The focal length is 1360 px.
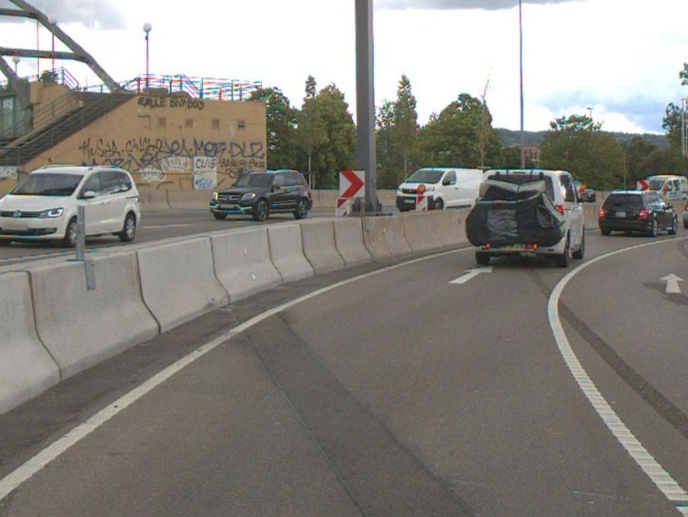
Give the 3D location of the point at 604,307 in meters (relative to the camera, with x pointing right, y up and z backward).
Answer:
(3.53, -0.63, -18.33)

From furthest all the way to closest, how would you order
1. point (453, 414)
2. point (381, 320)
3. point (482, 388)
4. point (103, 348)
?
point (381, 320) → point (103, 348) → point (482, 388) → point (453, 414)

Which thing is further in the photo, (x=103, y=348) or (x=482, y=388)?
(x=103, y=348)

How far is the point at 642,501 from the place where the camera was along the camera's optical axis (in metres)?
6.91

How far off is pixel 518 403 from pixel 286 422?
1.81 m

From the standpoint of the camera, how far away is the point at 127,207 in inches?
1275

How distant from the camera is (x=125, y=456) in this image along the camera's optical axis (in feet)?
26.3

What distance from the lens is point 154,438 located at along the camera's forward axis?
854 centimetres

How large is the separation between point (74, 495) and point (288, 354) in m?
5.80

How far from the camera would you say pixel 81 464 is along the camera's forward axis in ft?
25.6

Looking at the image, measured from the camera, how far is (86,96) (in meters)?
63.2

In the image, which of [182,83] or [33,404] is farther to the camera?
[182,83]

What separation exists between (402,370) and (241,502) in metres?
5.07

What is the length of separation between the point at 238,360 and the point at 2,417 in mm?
3476

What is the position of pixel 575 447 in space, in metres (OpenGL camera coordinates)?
(1.42, -1.10, -8.33)

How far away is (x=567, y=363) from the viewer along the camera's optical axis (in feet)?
40.2

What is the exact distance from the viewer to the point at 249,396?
405 inches

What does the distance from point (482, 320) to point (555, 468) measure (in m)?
8.53

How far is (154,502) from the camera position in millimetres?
6895

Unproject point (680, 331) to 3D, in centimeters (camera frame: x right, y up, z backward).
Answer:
(385, -80, -1546)

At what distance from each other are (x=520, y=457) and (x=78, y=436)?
2.76m

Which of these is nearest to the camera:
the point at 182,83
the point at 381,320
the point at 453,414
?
the point at 453,414
